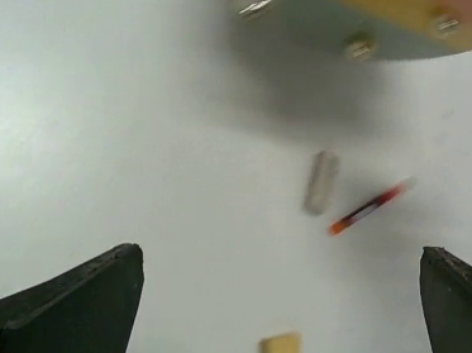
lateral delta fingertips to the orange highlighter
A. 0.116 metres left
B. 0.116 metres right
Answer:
B. 0.116 metres right
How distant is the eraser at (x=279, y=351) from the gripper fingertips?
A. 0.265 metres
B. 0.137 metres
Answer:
A. 0.265 metres
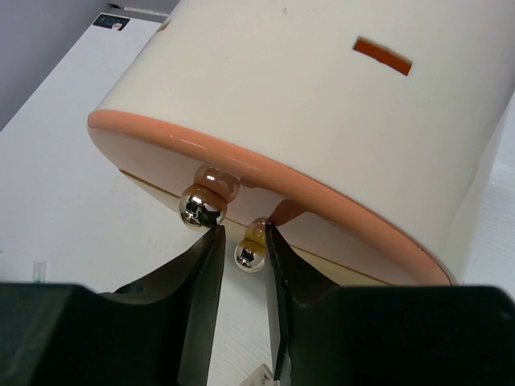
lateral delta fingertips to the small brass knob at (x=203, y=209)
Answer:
0.018 metres left
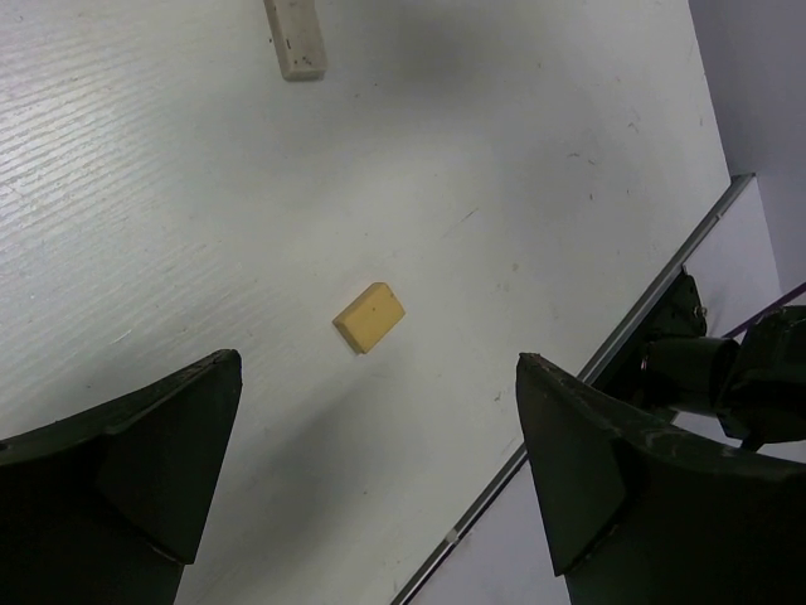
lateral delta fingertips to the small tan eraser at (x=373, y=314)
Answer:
0.005 metres left
